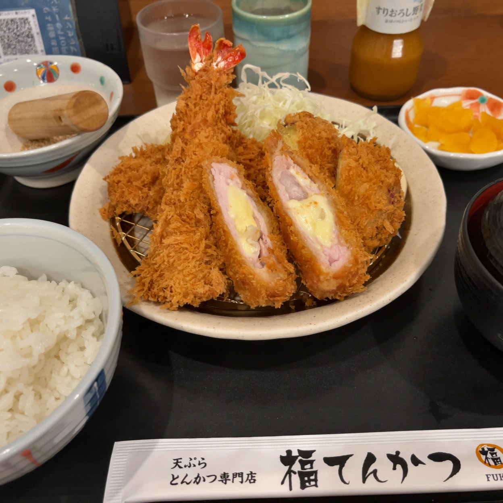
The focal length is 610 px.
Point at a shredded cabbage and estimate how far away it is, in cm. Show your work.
Location: (284, 103)
Edge pixels: (235, 97), (375, 125)
Size in pixels = sqrt((375 - 235)**2 + (125 - 97)**2) = 143 px
Physical size ~ 12.0 cm
Depth = focal length * physical size / size in pixels = 610 * 12.0 / 143 = 51.2 cm
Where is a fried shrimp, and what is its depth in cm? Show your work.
Location: (182, 184)
Edge pixels: (172, 308), (210, 37)
Size in pixels = sqrt((210 - 172)**2 + (308 - 37)**2) = 274 px
Physical size ~ 19.0 cm
Depth = focal length * physical size / size in pixels = 610 * 19.0 / 274 = 42.3 cm
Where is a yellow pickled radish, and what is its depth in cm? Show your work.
Location: (456, 142)
Edge pixels: (440, 143), (470, 140)
Size in pixels = sqrt((470 - 440)**2 + (143 - 140)**2) = 30 px
Physical size ~ 2.5 cm
Depth = focal length * physical size / size in pixels = 610 * 2.5 / 30 = 50.8 cm
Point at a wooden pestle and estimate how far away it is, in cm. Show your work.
Location: (59, 115)
Edge pixels: (8, 123), (107, 109)
Size in pixels = sqrt((107 - 8)**2 + (123 - 109)**2) = 100 px
Physical size ~ 7.3 cm
Depth = focal length * physical size / size in pixels = 610 * 7.3 / 100 = 44.5 cm
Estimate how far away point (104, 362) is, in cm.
31.9
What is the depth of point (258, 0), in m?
0.556
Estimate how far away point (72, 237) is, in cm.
36.1
